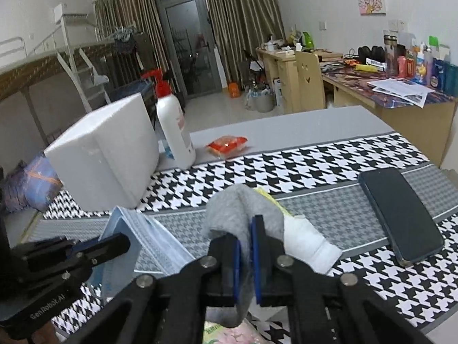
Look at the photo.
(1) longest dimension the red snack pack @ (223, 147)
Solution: 7.4 centimetres
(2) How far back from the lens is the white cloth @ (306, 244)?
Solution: 20.7 centimetres
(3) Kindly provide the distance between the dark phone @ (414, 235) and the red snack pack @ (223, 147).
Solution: 35.2 centimetres
